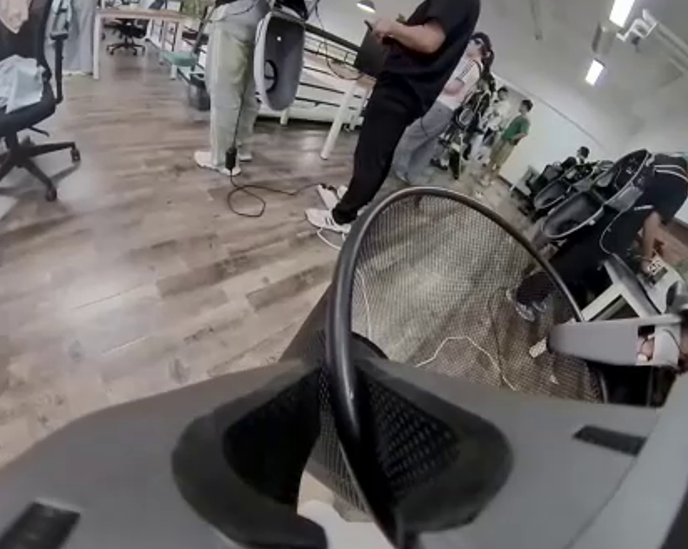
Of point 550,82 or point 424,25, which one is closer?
point 424,25

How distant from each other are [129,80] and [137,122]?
1288 millimetres

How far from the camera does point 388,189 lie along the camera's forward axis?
218.1cm

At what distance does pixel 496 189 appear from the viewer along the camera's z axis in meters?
4.238

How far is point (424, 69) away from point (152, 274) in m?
1.388

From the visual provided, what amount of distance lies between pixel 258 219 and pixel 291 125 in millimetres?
1636

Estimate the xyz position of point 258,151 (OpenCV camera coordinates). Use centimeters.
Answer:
(-66.7, -94.1, 171.7)

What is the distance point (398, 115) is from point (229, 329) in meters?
1.142

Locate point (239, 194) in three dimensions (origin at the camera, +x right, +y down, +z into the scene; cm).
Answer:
(-60.7, -45.4, 133.3)

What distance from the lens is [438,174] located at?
317.7 centimetres

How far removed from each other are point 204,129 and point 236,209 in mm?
1042

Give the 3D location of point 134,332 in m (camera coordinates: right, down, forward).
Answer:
(-0.698, 0.222, 0.702)

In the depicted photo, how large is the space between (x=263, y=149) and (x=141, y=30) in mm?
3820

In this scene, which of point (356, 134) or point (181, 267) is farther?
point (356, 134)

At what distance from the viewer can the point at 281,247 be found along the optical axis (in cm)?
121.7

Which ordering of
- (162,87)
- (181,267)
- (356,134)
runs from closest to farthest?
(181,267) < (162,87) < (356,134)

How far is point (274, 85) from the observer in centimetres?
105.7

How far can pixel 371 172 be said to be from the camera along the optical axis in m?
1.199

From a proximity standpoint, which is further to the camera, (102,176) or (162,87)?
(162,87)

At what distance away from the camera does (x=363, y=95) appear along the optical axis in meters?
2.840

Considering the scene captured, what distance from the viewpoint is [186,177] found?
1234mm

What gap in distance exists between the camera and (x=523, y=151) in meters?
4.296

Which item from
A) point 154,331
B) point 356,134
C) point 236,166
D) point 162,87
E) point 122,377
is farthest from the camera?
point 356,134
